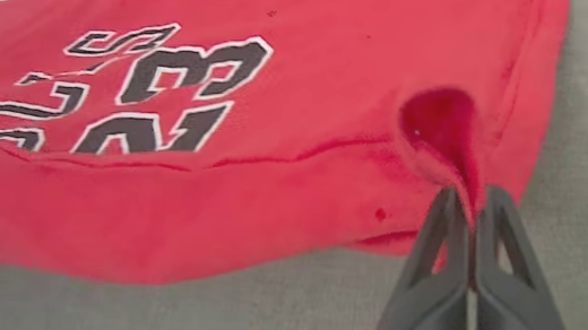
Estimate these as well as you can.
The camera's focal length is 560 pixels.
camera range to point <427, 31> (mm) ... 245
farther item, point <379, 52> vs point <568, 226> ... point <379, 52>
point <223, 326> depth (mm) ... 252
